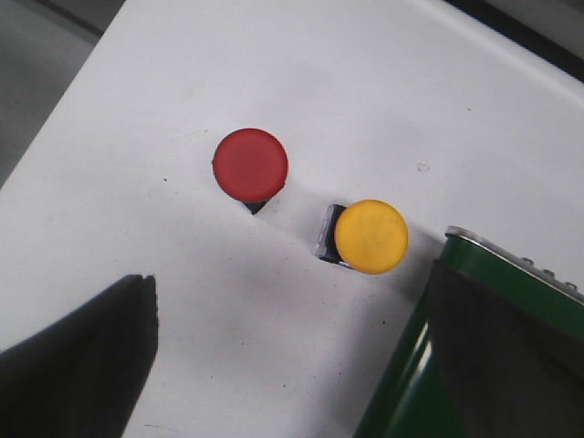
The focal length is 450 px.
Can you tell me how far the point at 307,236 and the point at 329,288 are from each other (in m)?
0.038

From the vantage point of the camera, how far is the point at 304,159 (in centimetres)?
30.5

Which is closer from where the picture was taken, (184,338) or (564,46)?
(184,338)

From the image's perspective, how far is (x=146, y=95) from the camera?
11.72 inches

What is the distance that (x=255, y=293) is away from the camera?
0.293m

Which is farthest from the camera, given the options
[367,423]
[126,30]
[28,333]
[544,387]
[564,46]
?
[564,46]

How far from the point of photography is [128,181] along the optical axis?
0.955 ft

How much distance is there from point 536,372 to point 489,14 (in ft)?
1.032

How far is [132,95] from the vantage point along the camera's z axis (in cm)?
29.7

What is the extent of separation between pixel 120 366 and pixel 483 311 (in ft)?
0.255

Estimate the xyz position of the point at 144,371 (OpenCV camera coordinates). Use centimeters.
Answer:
(-3.6, 4.2, 10.8)

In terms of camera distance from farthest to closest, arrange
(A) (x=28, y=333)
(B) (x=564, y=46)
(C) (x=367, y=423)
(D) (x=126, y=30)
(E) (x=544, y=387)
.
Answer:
(B) (x=564, y=46)
(D) (x=126, y=30)
(A) (x=28, y=333)
(C) (x=367, y=423)
(E) (x=544, y=387)

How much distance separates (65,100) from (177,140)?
0.246 ft

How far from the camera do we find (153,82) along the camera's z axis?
299 millimetres

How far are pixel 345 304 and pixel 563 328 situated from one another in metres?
0.124

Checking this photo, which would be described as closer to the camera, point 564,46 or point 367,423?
point 367,423

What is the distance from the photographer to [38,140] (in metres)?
0.287

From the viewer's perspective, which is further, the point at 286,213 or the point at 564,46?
the point at 564,46

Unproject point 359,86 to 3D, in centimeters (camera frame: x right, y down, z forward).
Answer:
(4.6, -7.9, 31.4)

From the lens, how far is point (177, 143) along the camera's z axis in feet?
0.974

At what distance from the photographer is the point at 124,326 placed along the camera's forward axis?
98mm

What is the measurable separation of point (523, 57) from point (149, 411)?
353 mm

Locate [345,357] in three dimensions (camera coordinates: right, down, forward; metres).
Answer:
(0.034, 0.104, 0.295)
